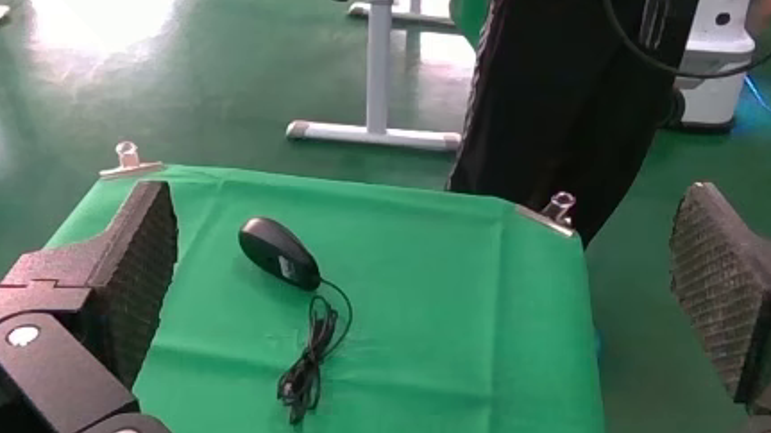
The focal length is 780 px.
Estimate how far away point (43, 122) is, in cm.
237.2
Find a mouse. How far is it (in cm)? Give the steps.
Position in the image: (272, 247)
Edges: (243, 225), (320, 283)
Apparent size = √((320 - 243)² + (283 - 225)²) = 96 px
Real size ≈ 10.0 cm
Depth = focal length × real size / apparent size = 780 × 10.0 / 96 = 81.2 cm
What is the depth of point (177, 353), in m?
0.716
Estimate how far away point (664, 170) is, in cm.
221.9
